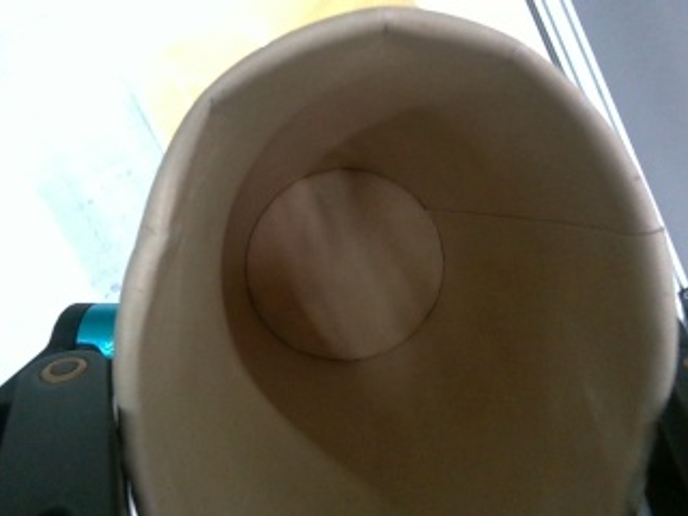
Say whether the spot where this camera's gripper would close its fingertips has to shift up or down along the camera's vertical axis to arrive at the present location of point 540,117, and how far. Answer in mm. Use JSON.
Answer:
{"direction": "up", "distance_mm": 29}

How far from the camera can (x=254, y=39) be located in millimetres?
367

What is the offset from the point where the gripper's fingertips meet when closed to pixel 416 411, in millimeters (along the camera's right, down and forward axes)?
(20, 32, 11)

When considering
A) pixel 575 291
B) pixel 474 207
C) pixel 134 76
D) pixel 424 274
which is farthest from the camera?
pixel 134 76

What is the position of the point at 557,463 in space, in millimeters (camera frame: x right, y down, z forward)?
(35, 34, 81)

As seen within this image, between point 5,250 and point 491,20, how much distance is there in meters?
0.438

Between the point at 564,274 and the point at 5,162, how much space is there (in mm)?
400

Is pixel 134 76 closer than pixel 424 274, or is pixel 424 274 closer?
pixel 424 274

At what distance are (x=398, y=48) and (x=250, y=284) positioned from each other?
0.113 metres

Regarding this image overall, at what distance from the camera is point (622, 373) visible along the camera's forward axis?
0.238 ft

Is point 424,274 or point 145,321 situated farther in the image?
point 424,274

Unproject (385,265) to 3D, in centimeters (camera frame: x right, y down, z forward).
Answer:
(1.4, 0.3, 16.3)

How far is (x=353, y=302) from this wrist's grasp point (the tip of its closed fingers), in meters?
0.053

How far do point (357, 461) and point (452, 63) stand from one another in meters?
0.085

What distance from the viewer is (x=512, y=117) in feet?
0.245

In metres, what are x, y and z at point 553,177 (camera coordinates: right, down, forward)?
(0.033, -0.013, 0.078)

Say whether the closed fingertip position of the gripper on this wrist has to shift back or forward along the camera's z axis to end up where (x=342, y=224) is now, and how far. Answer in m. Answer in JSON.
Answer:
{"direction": "forward", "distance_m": 0.050}

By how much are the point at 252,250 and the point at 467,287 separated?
0.238ft

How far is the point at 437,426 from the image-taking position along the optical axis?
11.3 cm

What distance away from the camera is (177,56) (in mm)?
356

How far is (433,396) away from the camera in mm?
127

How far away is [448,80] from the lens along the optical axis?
73 millimetres

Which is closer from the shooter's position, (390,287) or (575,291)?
(575,291)

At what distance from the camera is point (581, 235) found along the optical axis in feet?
0.259

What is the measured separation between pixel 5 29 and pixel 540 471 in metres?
0.436

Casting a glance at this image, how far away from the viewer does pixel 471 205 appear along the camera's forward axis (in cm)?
11.6

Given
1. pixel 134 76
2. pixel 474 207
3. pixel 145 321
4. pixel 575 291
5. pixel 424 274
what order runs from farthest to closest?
pixel 134 76
pixel 424 274
pixel 474 207
pixel 575 291
pixel 145 321
